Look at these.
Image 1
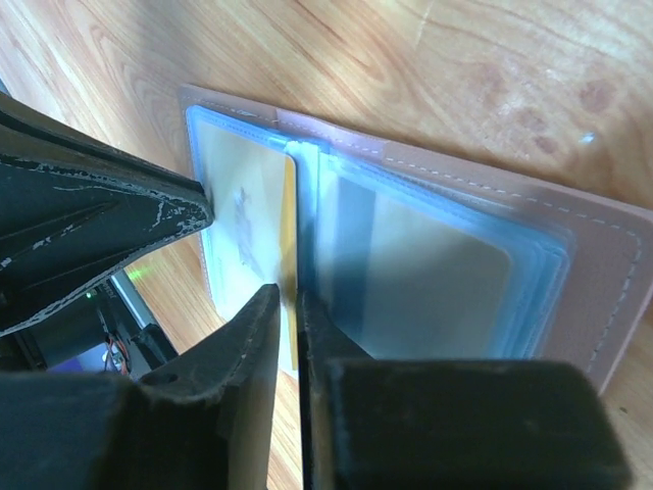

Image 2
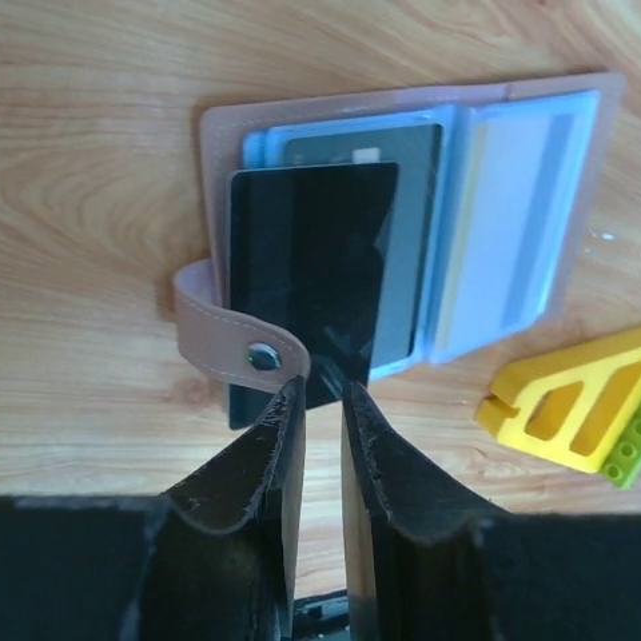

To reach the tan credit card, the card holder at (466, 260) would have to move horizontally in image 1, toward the left.
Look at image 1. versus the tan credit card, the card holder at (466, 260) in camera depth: closer
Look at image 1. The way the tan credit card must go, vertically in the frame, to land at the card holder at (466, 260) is down.
